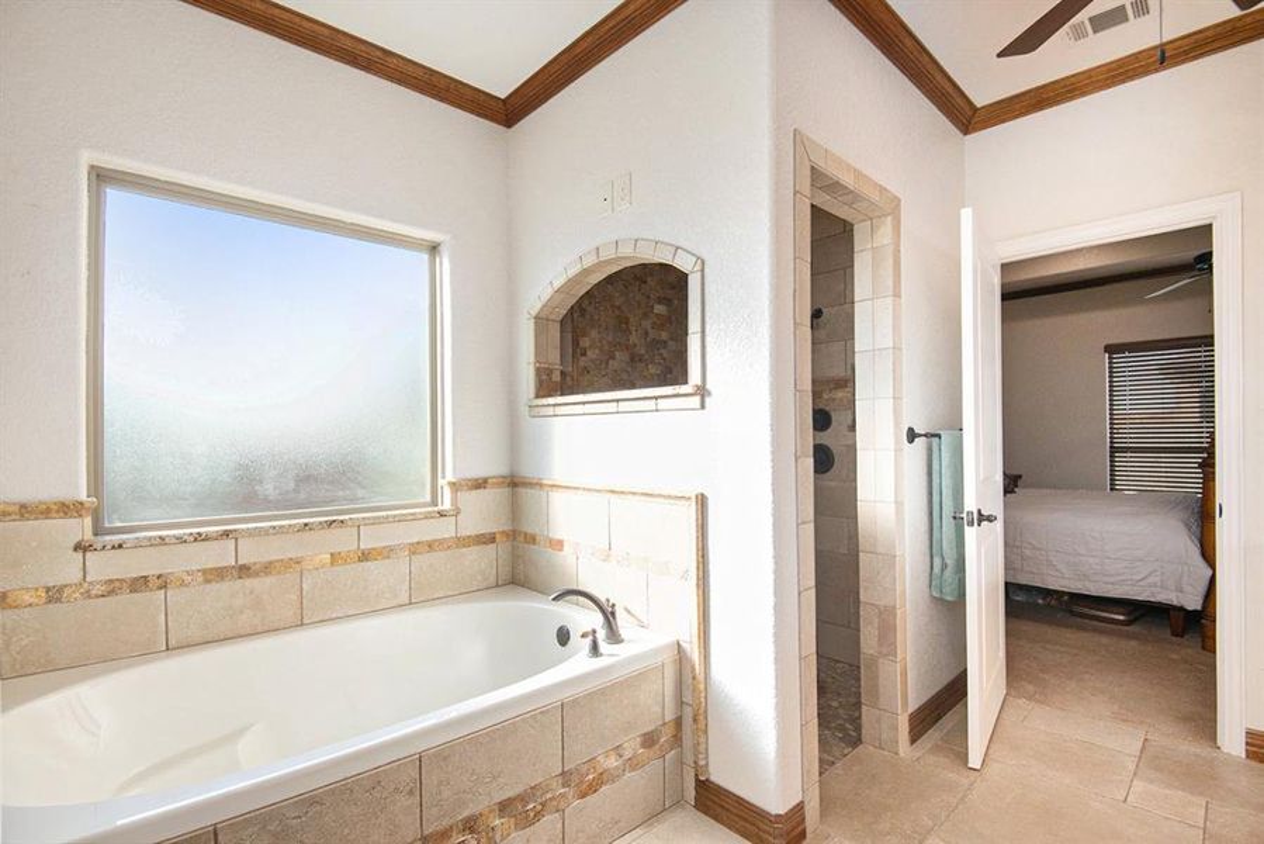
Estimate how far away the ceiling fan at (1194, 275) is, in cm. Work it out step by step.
Endpoints: (1144, 298), (1213, 266)
Real size ≈ 43.5 cm
Size in the image = √((1213 − 1144)² + (298 − 266)²) = 76 px
Focal length ≈ 630 px
Depth = focal length × real size / size in the image = 630 × 43.5 / 76 = 360.6 cm
